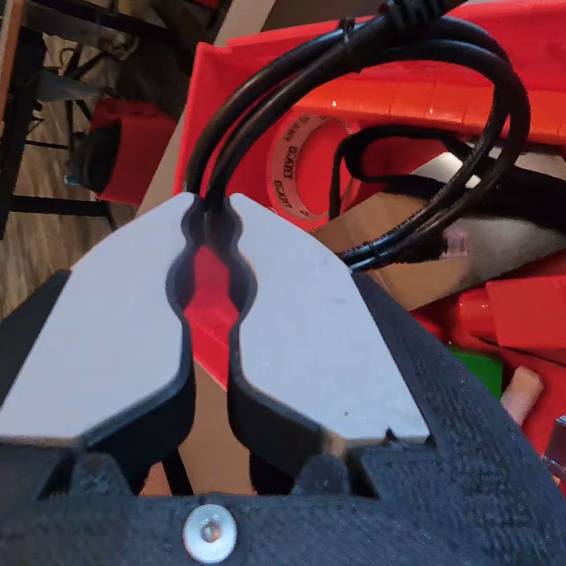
more distant of the spot at <147, 463> / the spot at <161, 565>:
spot at <147, 463>
camera range to the spot at <556, 388> (centimeters):
25.6
range delta the spot at <254, 196> minus the spot at <418, 166> (centimeters):
7.4
the spot at <63, 89> camera range (centimeters):
195.1
dist the spot at <161, 565> to the spot at <413, 289> (centimeters):
23.6
the spot at <413, 289> observed depth (centimeters):
26.9
Euclidean distance the spot at <254, 196> to the spot at <147, 463> (centimeters):
31.0
